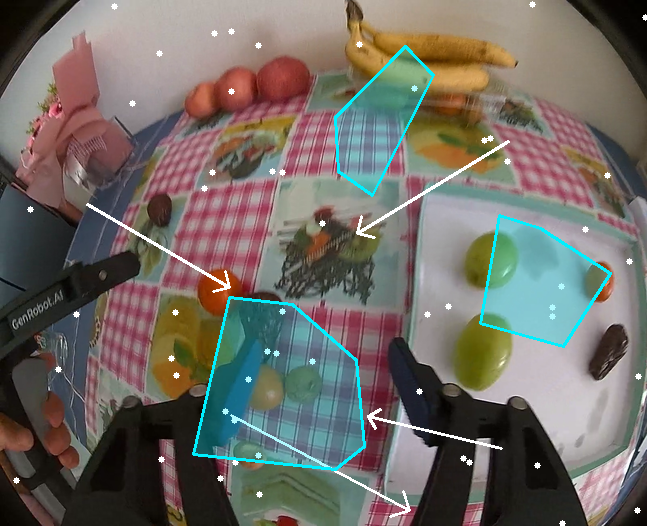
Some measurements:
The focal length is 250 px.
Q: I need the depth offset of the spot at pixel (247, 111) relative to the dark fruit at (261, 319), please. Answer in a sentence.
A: The spot at pixel (247, 111) sits 13.7 centimeters further back.
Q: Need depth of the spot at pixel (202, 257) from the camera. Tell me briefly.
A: Approximately 22.4 centimeters.
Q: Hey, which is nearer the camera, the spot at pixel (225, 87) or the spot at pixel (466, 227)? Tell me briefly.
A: Closer: the spot at pixel (466, 227)
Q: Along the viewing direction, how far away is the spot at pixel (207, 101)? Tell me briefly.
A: Estimated at 29.2 centimeters.
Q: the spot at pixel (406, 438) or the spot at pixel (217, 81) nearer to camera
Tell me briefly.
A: The spot at pixel (406, 438), by the look of it.
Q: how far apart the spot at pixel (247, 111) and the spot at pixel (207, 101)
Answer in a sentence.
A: My estimate is 7.8 centimeters.
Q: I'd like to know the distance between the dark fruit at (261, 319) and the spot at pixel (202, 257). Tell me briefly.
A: About 10.9 centimeters apart.
